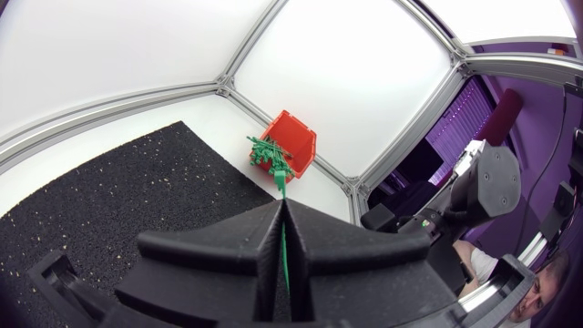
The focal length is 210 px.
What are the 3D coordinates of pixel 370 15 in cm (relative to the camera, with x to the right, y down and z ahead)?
(32.8, -50.0, 61.0)

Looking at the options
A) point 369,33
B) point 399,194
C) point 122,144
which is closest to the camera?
point 122,144

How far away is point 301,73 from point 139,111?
1.873ft

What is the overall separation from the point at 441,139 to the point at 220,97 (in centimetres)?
271.2

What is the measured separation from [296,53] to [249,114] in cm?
30.2

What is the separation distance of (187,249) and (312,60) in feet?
2.559

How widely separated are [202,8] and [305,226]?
0.557 metres

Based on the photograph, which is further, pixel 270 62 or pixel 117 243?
pixel 270 62

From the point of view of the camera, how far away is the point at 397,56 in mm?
642

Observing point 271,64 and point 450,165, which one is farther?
point 450,165

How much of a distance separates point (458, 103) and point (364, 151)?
7.685 feet

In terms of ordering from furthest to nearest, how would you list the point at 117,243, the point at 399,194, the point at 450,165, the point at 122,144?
the point at 450,165, the point at 399,194, the point at 122,144, the point at 117,243

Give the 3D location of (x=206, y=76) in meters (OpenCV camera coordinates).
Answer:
(-0.282, -0.265, 0.692)

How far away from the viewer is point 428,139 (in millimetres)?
2204

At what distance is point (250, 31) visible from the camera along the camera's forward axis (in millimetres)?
697

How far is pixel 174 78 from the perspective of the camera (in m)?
0.530

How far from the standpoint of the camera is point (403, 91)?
682mm

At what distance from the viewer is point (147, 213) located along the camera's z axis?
25.2 cm

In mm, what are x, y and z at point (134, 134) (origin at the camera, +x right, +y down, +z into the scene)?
(-313, -31, 354)

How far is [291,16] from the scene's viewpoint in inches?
26.49

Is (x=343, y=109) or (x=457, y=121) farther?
(x=457, y=121)

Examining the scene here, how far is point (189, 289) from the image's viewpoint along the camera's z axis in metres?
0.032

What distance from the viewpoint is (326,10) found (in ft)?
2.093
